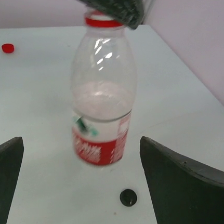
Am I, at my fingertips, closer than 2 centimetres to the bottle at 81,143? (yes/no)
No.

